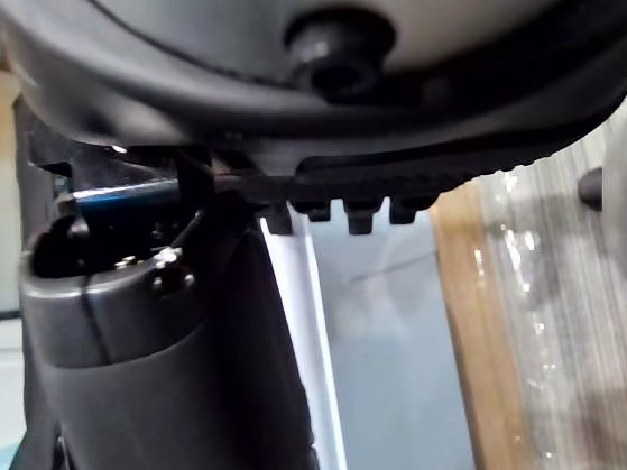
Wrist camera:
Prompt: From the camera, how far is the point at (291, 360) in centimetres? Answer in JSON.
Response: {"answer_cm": 9.1}

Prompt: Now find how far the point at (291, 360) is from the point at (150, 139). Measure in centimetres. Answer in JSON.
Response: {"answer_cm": 6.3}

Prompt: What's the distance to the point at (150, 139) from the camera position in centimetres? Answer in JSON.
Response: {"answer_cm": 6.4}

